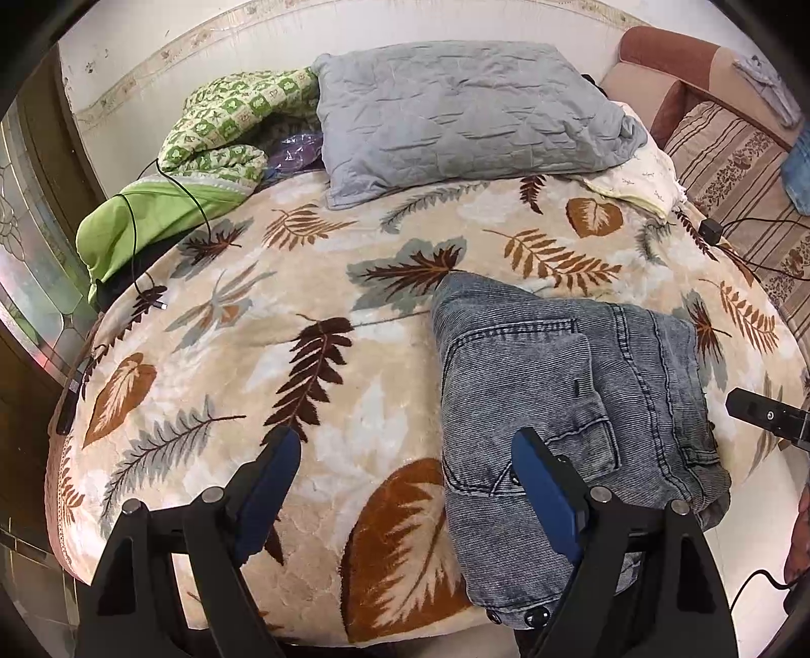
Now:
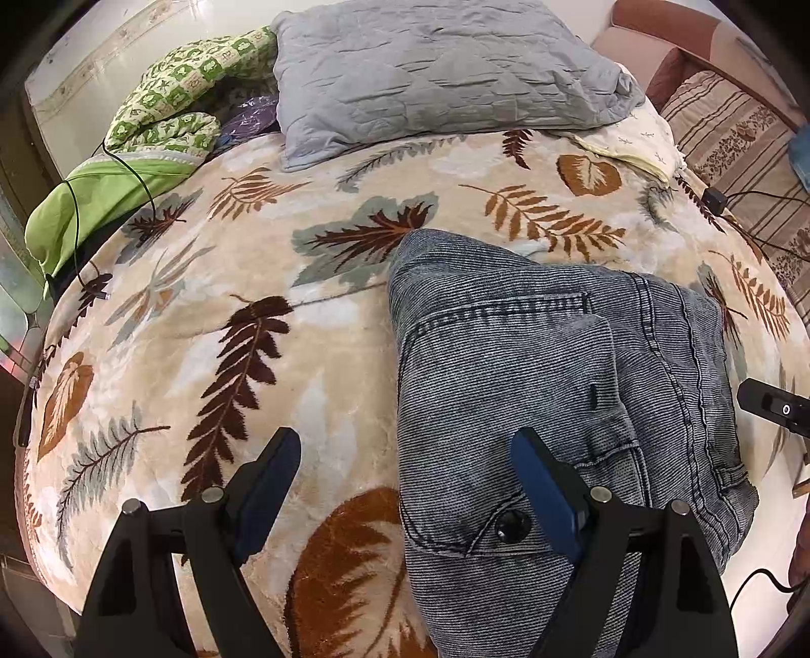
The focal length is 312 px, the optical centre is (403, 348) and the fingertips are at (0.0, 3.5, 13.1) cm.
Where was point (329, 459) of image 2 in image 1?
[385, 439]
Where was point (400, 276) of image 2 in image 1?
[443, 306]
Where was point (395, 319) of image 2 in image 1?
[439, 336]
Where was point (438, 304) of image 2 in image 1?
[471, 326]
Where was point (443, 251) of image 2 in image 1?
[474, 289]
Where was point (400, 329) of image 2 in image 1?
[444, 343]
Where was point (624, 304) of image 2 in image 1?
[604, 326]
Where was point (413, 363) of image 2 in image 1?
[455, 364]
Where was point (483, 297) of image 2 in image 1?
[502, 321]
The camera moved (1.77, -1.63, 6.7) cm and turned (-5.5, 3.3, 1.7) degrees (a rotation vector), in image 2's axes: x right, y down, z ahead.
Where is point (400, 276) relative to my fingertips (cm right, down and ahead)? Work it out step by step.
Match in image 1: (443, 306)
Lens distortion: small
Without the rotation = (443, 306) rotated by (5.5, -3.3, -1.7) degrees = (424, 274)
Disparity in x = 424 − 400 = 24 px
Pixels from centre = 424 − 403 = 21 px
Depth = (focal length × move right − pixels from centre × move ahead) / disparity = (312 × 1.77 − 21 × 6.7) / 24 = (552.24 − 140.7) / 24 = 411.54 / 24 = 17.1 cm
Right of the camera ≈ -0.2 cm
Down from the camera ≈ -4.1 cm
From the fingertips = (right, down, depth) − fingertips = (-0.2, -4.1, 17.1) − (0.0, 3.5, 13.1) = (-0.2, -7.6, 4.0) cm
Between the fingers? no
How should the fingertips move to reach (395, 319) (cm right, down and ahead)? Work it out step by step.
Match in image 1: (439, 336)
Lens distortion: small
Without the rotation = (439, 336) rotated by (5.5, -3.3, -1.7) degrees = (420, 305)
Disparity in x = 420 − 395 = 25 px
Pixels from centre = 420 − 403 = 17 px
Depth = (focal length × move right − pixels from centre × move ahead) / disparity = (312 × 1.77 − 17 × 6.7) / 25 = (552.24 − 113.9) / 25 = 438.34 / 25 = 17.5 cm
Right of the camera = (x − centre x) × depth / focal length = (395 − 403) × 17.5 / 312 = -0.4 cm
Down from the camera = (y − centre y) × depth / focal length = (319 − 348) × 17.5 / 312 = -1.6 cm
From the fingertips = (right, down, depth) − fingertips = (-0.4, -1.6, 17.5) − (0.0, 3.5, 13.1) = (-0.4, -5.1, 4.4) cm
Between the fingers? no
